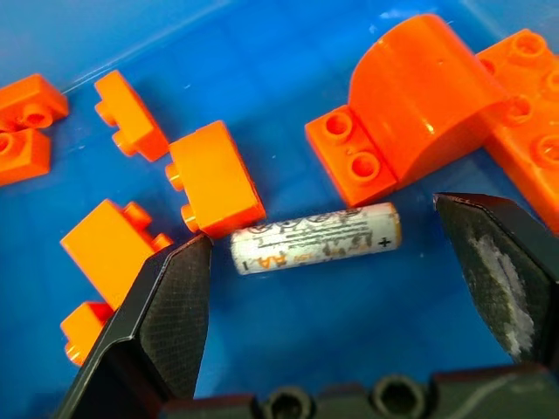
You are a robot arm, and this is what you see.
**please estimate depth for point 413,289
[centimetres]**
approx. 9.8 centimetres

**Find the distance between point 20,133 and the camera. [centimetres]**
approx. 12.4 centimetres

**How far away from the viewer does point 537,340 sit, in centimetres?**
approx. 6.2 centimetres

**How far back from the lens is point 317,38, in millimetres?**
approx. 131 millimetres

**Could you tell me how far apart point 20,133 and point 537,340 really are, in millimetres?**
approx. 162 millimetres

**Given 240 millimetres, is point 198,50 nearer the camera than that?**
yes

